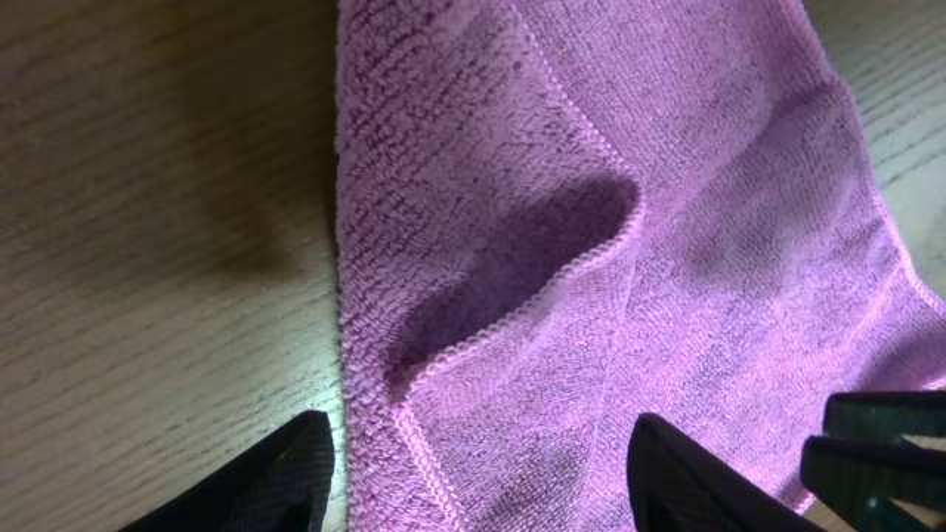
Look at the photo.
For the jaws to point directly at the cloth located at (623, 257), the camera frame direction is up.
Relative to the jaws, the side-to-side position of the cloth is 41 millimetres right.
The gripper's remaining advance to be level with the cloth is 49 millimetres.
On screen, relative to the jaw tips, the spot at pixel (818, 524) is lower.
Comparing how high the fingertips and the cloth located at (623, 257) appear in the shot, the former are lower.
